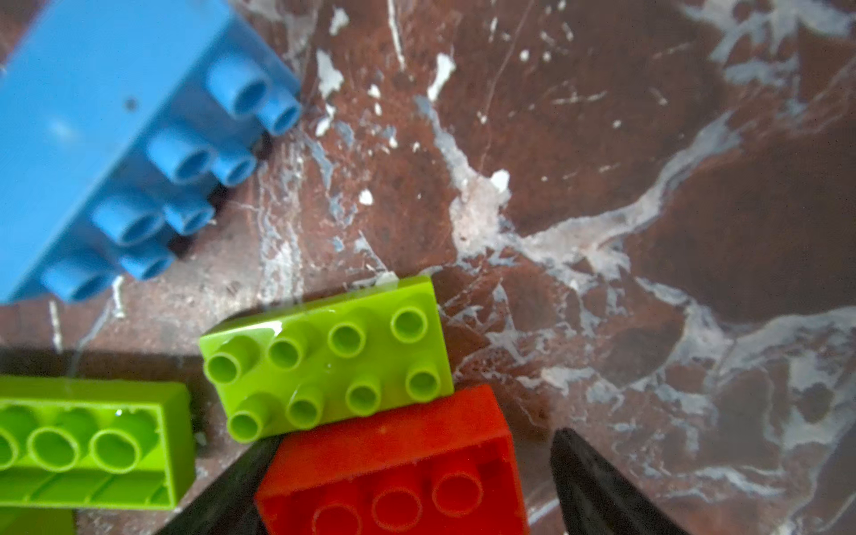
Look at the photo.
1. Sweeping the gripper from the image's right edge toward its left edge, which object does it meet first, the studs-up blue lego located at (x=144, y=92) or the red lego located at (x=414, y=471)?
the red lego
2. If the image were mirrored left-to-right, which side would the green brick located at (x=340, y=357) be on relative to the studs-up blue lego located at (x=144, y=92), right or left?
left
3. If they were exactly equal in size, which would fill less of the frame: the green brick located at (x=340, y=357) or the studs-up blue lego located at (x=144, y=92)?
the green brick
